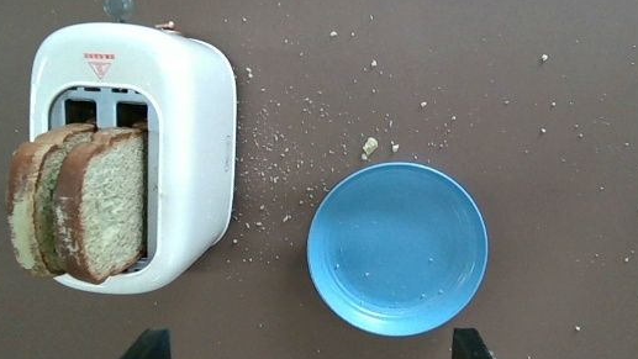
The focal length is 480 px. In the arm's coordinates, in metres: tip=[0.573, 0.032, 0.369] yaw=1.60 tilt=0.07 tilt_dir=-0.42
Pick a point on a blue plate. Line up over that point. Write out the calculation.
Blue plate: pixel (397, 236)
Going straight down, the gripper lands at: (344, 163)
Offset right in the image ≈ 0.059 m
Offset up in the image ≈ -0.083 m
Image right, in the arm's axes = (cos(yaw), sin(yaw)) = (cos(1.60), sin(1.60)) = (-0.029, 1.000)
Image up, in the arm's axes = (-sin(yaw), cos(yaw)) = (-1.000, -0.029)
Move = offset right * image right + offset up * image up = 0.059 * (-0.029, 1.000) + (-0.083) * (-1.000, -0.029) = (0.081, 0.061) m
New position = tip + move = (0.573, 0.032) + (0.081, 0.061) = (0.654, 0.093) m
Distance to move = sqrt(0.081^2 + 0.061^2) = 0.101 m
Lined up before the move (within 0.02 m)? 0.101 >= 0.02, so no
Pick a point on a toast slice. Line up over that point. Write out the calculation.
Toast slice: pixel (36, 164)
Going straight down, the gripper lands at: (344, 163)
Offset right in the image ≈ -0.196 m
Offset up in the image ≈ 0.038 m
Image right, in the arm's axes = (cos(yaw), sin(yaw)) = (cos(1.60), sin(1.60)) = (-0.029, 1.000)
Image up, in the arm's axes = (-sin(yaw), cos(yaw)) = (-1.000, -0.029)
Move = offset right * image right + offset up * image up = -0.196 * (-0.029, 1.000) + 0.038 * (-1.000, -0.029) = (-0.032, -0.197) m
New position = tip + move = (0.573, 0.032) + (-0.032, -0.197) = (0.541, -0.165) m
Distance to move = sqrt((-0.032)^2 + (-0.197)^2) = 0.200 m
Lined up before the move (within 0.02 m)? 0.200 >= 0.02, so no
